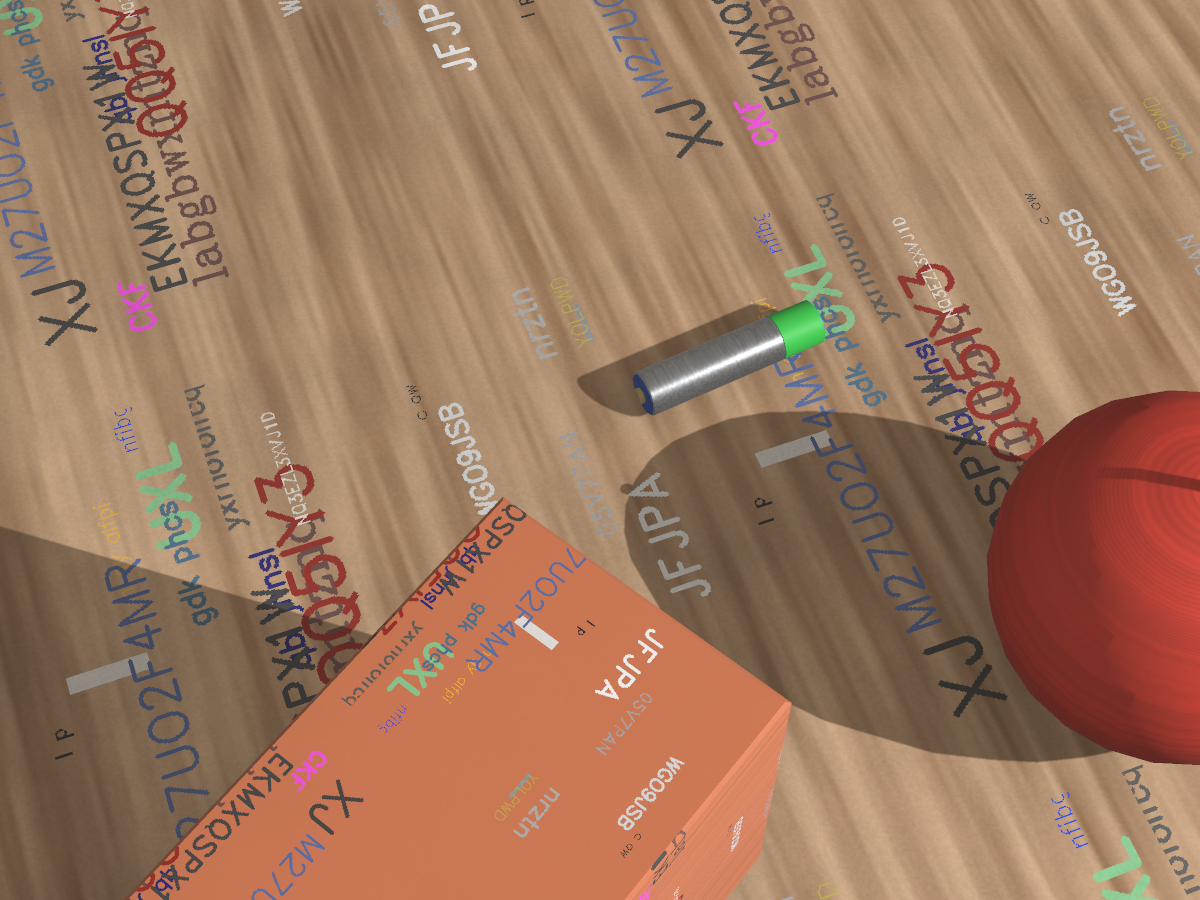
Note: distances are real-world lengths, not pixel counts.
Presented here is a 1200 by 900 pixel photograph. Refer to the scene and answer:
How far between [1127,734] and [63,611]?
0.22 m

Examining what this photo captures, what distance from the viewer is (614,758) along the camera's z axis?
332 millimetres

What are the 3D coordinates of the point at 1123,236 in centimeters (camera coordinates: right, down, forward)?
(12.4, -5.0, 48.2)

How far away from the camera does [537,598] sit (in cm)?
34.6

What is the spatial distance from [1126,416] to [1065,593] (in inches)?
1.48

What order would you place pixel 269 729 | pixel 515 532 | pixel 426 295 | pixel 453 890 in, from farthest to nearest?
pixel 426 295, pixel 269 729, pixel 515 532, pixel 453 890

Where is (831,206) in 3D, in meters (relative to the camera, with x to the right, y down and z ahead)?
(0.055, -0.058, 0.486)

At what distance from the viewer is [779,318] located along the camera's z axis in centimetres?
45.7

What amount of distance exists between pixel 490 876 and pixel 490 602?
0.05m

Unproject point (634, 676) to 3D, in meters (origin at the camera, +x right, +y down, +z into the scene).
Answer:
(0.006, 0.038, 0.339)

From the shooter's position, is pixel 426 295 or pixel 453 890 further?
pixel 426 295

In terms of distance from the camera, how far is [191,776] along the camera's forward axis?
0.41 m

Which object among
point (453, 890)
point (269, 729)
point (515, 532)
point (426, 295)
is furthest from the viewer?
point (426, 295)

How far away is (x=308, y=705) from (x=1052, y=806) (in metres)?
0.16

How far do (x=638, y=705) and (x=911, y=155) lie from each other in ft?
0.68

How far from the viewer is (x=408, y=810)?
0.33m

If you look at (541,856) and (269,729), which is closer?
(541,856)

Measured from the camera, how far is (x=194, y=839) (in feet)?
1.06

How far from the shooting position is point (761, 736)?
334mm

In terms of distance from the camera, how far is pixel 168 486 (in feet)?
1.47

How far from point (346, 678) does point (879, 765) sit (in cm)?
12.7

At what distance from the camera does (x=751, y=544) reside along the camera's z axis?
1.444ft
